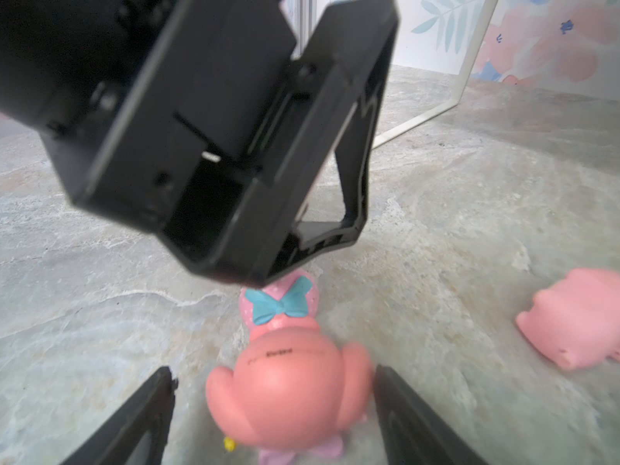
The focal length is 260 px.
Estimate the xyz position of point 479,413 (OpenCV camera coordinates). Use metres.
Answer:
(0.065, 0.066, 0.111)

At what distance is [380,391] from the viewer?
0.094 meters

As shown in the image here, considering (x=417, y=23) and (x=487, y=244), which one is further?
(x=417, y=23)

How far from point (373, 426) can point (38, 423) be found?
0.138m

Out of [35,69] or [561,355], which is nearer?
[35,69]

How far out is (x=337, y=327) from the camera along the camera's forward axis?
133 millimetres

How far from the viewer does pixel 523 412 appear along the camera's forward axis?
0.113 m

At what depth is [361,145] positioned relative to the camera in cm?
8.3

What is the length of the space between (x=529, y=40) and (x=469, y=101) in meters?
0.135

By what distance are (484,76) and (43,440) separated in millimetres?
588

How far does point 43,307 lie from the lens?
13.1 cm

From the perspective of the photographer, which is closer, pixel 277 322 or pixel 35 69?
pixel 35 69

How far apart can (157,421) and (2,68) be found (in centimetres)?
9.2

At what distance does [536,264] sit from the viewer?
16.7cm

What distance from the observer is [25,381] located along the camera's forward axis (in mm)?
105

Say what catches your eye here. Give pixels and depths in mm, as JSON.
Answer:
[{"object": "floor", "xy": [42, 281], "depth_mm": 143}]

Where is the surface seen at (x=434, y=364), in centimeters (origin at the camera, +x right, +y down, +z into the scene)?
(5.4, 5.4, 12.3)

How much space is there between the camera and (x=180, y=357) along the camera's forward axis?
0.117m
